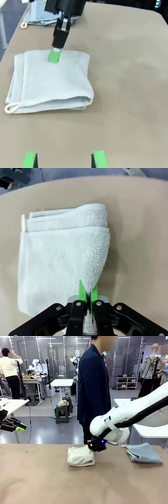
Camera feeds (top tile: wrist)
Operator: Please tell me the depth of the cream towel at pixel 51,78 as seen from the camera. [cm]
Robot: About 50.3 cm.
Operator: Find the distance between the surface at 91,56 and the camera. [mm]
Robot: About 637 mm.
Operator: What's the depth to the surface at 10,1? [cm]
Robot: About 306.0 cm.
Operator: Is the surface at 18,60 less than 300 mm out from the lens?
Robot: No.
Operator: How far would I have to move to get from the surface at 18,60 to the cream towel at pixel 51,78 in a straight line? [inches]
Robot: About 4.5 in.
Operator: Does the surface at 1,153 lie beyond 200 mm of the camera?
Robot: Yes.
